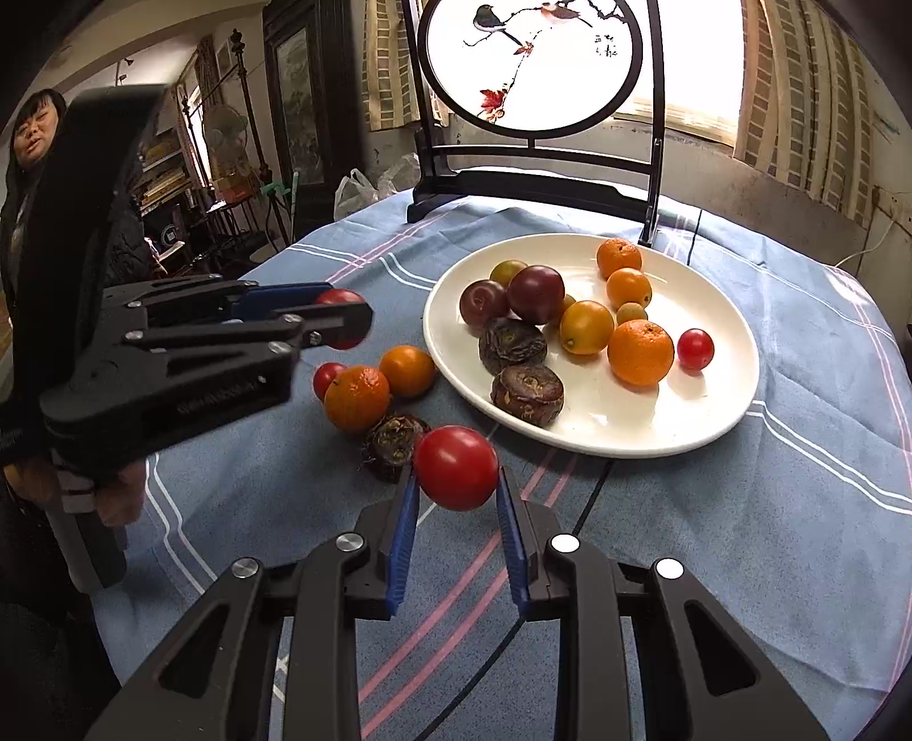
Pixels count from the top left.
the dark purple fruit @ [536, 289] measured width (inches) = 1.5
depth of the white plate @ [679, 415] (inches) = 7.5
